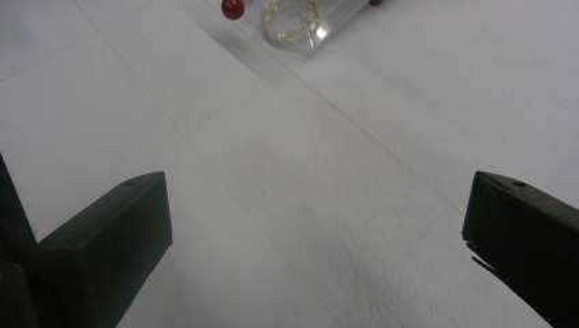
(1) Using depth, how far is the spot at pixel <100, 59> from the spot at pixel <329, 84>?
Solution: approx 7.6 in
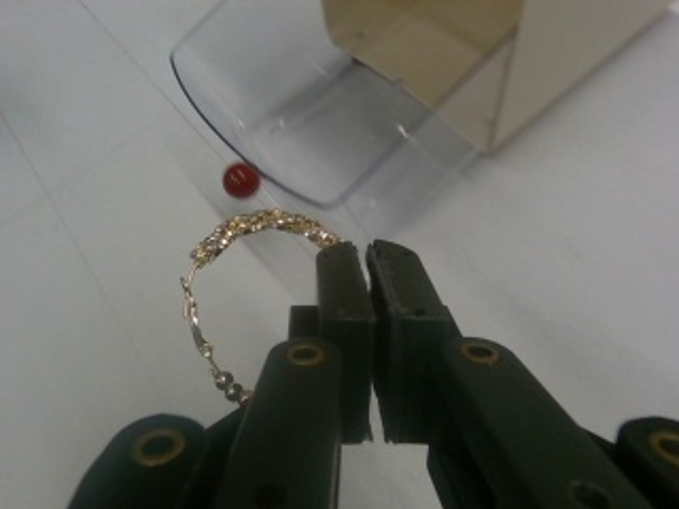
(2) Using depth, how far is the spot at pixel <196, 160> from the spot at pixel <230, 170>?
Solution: approx 2.6 in
